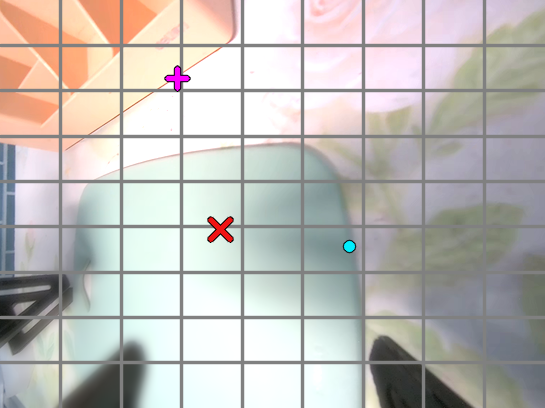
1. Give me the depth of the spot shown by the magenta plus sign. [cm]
20.7 centimeters
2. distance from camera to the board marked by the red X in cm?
17.4 centimeters
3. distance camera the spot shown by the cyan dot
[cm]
13.2 centimeters
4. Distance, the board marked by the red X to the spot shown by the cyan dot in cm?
8.9 centimeters
